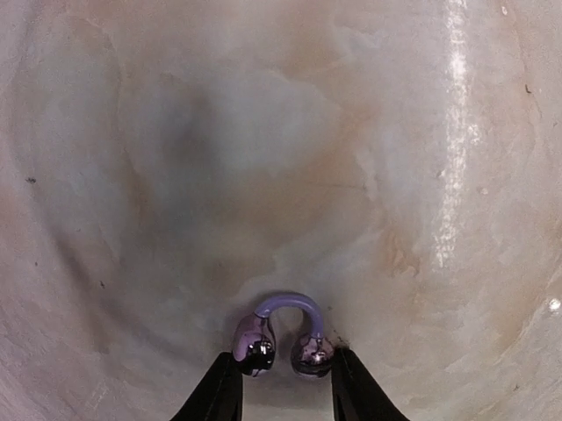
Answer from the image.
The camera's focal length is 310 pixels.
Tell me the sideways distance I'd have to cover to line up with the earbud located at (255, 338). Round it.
1 cm left
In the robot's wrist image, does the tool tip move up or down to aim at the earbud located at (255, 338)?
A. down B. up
B
